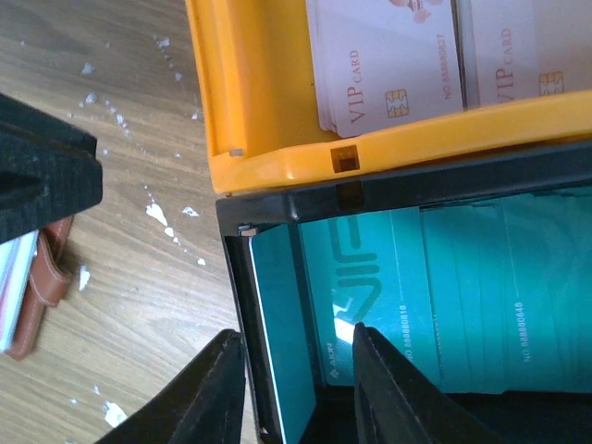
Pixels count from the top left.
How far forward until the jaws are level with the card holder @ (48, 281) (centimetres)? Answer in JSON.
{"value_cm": 8.6}
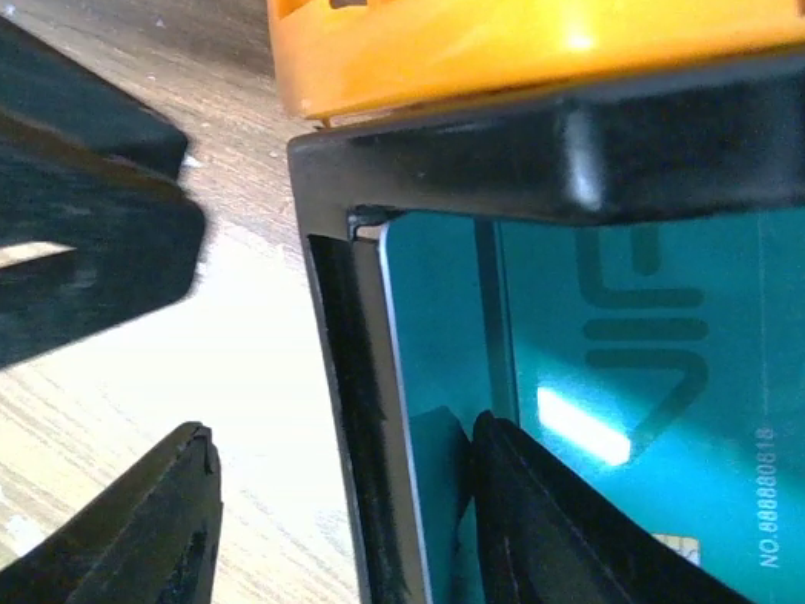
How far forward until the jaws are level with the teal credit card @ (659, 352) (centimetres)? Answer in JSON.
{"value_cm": 2.3}
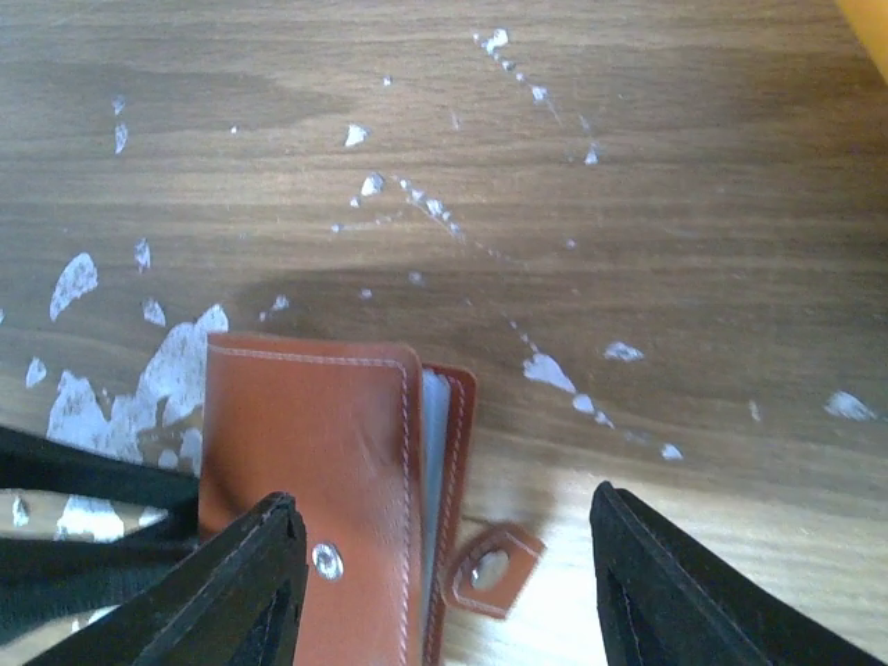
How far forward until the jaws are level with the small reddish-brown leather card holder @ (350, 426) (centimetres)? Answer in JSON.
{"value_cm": 2.7}
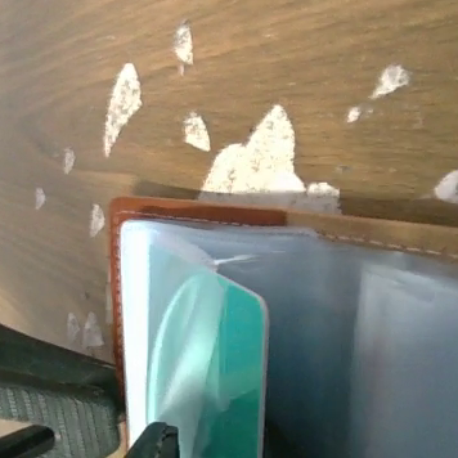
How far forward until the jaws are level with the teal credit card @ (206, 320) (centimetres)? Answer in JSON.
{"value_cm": 0.7}
